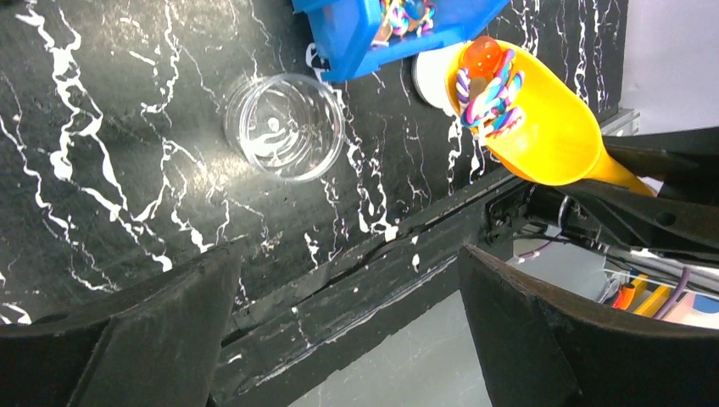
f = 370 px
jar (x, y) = (283, 127)
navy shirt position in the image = not in this picture
